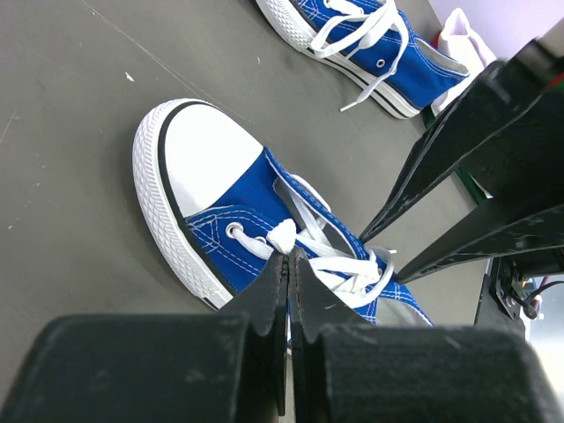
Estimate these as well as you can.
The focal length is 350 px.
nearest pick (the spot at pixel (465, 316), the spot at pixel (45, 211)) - The spot at pixel (45, 211).
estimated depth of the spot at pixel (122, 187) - 18.9 cm.
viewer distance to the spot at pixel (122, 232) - 18.3 cm.
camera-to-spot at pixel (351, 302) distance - 18.3 cm.
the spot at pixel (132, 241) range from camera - 18.5 cm.
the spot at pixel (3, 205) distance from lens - 15.4 cm.
